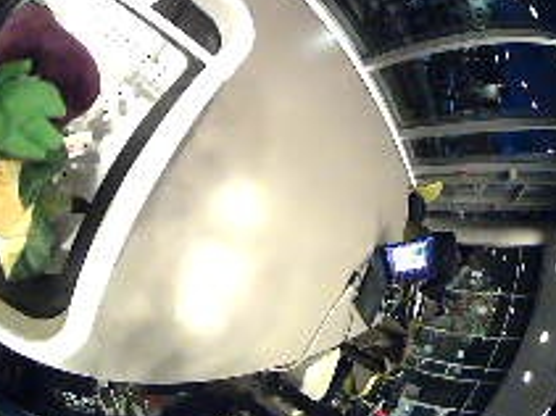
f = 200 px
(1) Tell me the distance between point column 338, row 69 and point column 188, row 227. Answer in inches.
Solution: 24.0 inches
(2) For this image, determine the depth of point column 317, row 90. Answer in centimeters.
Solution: 43.8 centimeters
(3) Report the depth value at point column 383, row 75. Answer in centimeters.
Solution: 215.3 centimeters
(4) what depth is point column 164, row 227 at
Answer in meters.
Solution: 0.230 meters
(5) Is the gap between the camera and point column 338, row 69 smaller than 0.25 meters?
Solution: no
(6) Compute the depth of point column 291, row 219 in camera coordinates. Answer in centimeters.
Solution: 39.7 centimeters
